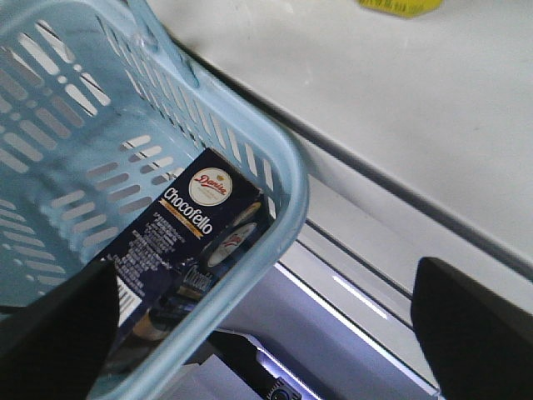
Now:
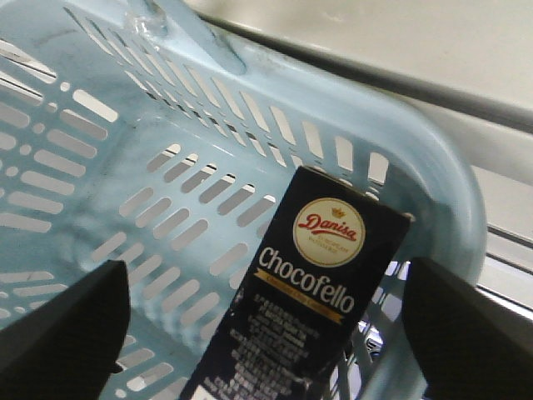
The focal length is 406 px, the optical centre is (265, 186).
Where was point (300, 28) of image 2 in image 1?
[240, 71]
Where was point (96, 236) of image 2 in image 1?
[60, 188]
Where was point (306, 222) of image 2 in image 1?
[199, 178]
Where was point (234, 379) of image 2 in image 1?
[125, 257]
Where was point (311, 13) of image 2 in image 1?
[249, 64]
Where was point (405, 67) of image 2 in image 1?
[292, 111]
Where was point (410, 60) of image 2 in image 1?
[296, 107]
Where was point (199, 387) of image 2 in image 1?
[102, 258]
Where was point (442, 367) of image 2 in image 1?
on the gripper
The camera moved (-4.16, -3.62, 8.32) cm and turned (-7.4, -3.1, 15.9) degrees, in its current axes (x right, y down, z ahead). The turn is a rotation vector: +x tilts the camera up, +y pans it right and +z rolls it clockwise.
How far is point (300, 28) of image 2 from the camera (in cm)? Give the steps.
Same point in image 1: (240, 71)
Lens distortion: small
Corrected for the turn = (240, 71) rotated by (7.4, 3.1, -15.9) degrees = (222, 22)
Shift in x = 222 - 300 = -78 px
Pixels from centre = 222 - 265 = -43 px
Depth = (focal length * move right - pixels from centre * move ahead) / shift = (406 * (-4.16) - (-43) * 8.32) / (-78) = (-1688.96 - (-357.76)) / (-78) = -1331.2 / (-78) = 17.1 cm
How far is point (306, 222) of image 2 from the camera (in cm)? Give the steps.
Same point in image 1: (199, 178)
Lens distortion: small
Corrected for the turn = (199, 178) rotated by (7.4, 3.1, -15.9) degrees = (214, 142)
Shift in x = 214 - 306 = -92 px
Pixels from centre = 214 - 265 = -51 px
Depth = (focal length * move right - pixels from centre * move ahead) / shift = (406 * (-4.16) - (-51) * 8.32) / (-92) = (-1688.96 - (-424.32)) / (-92) = -1264.64 / (-92) = 13.7 cm
